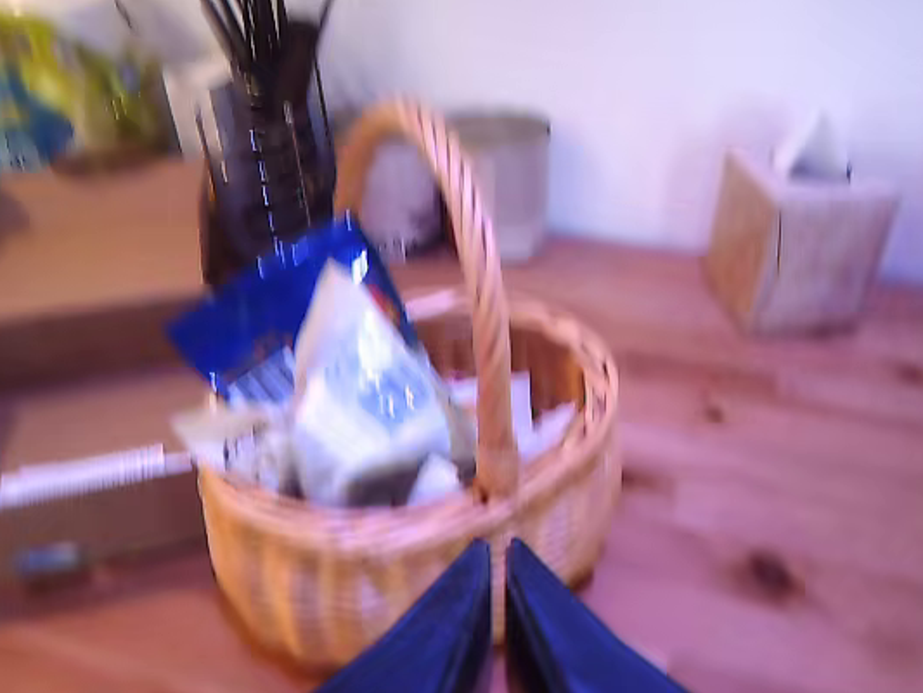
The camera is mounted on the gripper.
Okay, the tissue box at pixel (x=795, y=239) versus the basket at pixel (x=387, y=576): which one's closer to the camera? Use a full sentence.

Depth-wise, of the tissue box at pixel (x=795, y=239) and the basket at pixel (x=387, y=576), the nearer is the basket.

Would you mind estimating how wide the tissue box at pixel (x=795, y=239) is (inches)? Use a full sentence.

To fit around the tissue box at pixel (x=795, y=239), the fingers should spread 5.4 in.

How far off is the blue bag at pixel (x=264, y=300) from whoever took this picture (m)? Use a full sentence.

In this image, the depth of the blue bag at pixel (x=264, y=300) is roughly 0.372 m.

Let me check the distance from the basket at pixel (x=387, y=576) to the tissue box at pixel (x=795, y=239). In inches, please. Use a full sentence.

The straight-line distance between the basket at pixel (x=387, y=576) and the tissue box at pixel (x=795, y=239) is 17.1 in.

